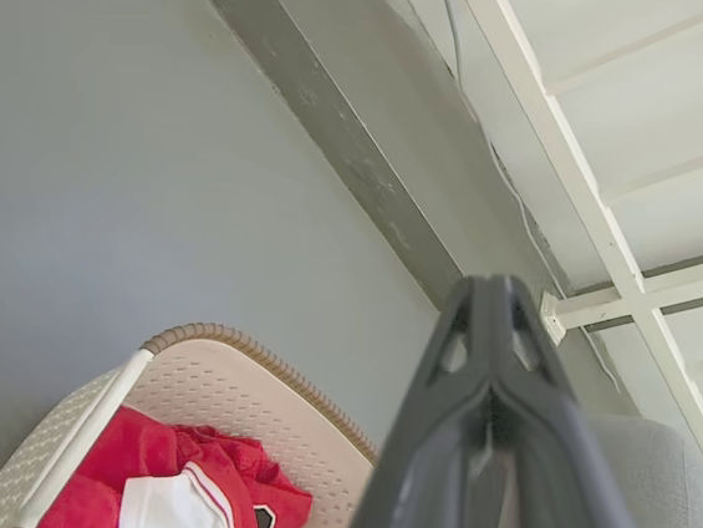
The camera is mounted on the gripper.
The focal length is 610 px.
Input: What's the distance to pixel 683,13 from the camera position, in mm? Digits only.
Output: 827
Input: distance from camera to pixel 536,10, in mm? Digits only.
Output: 912
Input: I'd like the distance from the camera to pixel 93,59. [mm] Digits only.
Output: 568
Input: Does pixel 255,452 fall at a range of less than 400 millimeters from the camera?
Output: no
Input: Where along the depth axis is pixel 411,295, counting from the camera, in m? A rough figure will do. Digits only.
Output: 0.84
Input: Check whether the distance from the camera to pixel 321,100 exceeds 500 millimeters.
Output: yes
